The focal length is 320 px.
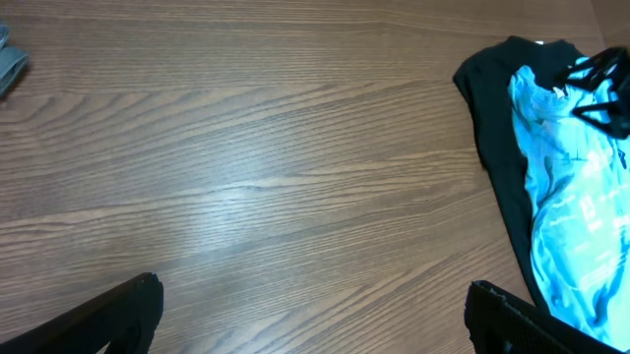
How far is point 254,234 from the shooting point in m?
0.384

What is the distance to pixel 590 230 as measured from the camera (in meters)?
0.588

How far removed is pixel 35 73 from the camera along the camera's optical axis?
12.90 inches

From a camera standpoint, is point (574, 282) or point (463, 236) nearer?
point (463, 236)

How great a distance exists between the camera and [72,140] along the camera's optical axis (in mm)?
330

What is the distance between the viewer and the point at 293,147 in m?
0.422

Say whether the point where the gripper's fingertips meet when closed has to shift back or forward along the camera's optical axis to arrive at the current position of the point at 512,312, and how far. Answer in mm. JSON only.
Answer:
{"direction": "back", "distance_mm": 21}

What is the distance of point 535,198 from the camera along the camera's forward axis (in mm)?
577

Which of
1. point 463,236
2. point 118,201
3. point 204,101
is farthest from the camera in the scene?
point 463,236

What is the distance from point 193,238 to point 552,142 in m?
0.656

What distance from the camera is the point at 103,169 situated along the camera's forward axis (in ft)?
1.105

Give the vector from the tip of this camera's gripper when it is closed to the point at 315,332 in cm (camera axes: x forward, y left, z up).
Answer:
(29.7, 0.0, -15.8)

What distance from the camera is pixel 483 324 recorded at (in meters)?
0.086

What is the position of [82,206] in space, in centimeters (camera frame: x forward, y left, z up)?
(32.4, 24.0, -2.9)

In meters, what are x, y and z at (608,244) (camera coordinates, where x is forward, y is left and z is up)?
(0.594, -0.549, -0.125)

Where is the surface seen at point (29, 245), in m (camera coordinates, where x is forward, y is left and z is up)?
(0.303, 0.275, -0.065)

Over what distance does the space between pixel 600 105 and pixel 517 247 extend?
10.46 inches

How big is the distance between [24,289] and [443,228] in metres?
0.510

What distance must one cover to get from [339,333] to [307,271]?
89 millimetres

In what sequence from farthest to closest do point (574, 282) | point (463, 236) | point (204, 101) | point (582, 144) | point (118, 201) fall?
point (582, 144) > point (574, 282) > point (463, 236) > point (204, 101) > point (118, 201)

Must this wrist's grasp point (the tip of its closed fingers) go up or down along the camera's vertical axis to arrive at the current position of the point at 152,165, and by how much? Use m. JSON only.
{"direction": "up", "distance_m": 0.047}

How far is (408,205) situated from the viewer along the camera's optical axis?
0.476 metres

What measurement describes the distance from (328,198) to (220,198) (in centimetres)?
14.0

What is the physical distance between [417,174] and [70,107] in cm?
45.0

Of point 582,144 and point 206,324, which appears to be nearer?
point 206,324

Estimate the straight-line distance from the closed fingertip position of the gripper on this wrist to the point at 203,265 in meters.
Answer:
0.298

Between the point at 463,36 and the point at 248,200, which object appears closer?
the point at 248,200
